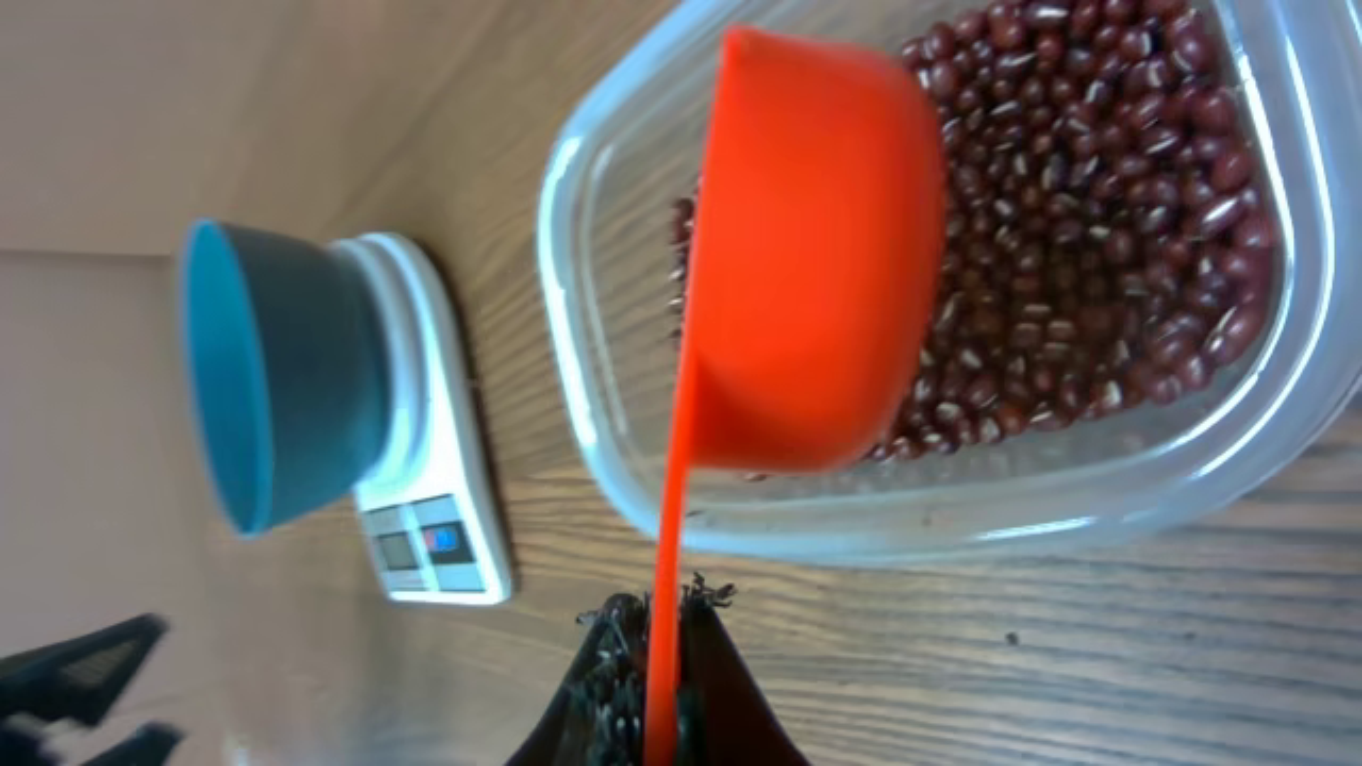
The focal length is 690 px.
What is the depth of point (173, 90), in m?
0.59
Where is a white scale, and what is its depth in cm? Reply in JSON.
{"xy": [422, 492], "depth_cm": 38.5}
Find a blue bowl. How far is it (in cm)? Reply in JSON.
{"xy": [286, 354], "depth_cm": 30.6}
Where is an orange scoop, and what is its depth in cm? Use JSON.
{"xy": [820, 215], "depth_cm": 9.3}
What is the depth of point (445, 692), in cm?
44.6
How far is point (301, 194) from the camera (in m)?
0.55
